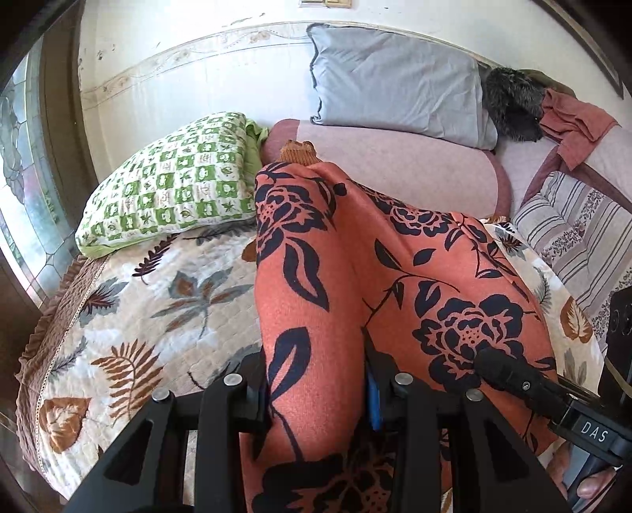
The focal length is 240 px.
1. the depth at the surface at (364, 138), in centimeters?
57.3 cm
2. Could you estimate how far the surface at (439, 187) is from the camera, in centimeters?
57.6 cm
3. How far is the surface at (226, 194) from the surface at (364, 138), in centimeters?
39.1 cm
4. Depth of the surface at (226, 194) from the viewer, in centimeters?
45.6 cm
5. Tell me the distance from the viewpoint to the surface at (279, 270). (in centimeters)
10.0 cm
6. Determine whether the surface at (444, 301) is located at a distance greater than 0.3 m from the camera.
Nope
